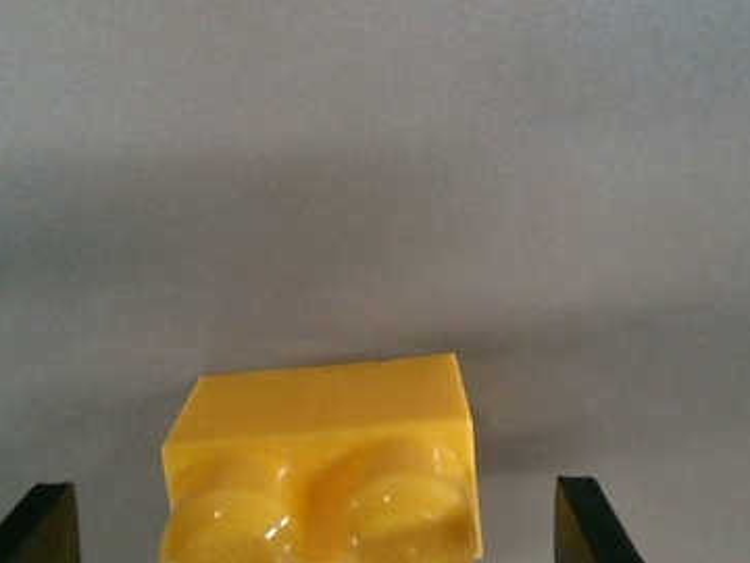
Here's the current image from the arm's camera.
The horizontal and vertical correction to target the small orange-yellow two-stud plastic block is 0.0 centimetres to the left and 0.7 centimetres up.
In this image, the depth of the small orange-yellow two-stud plastic block is roughly 16.2 centimetres.
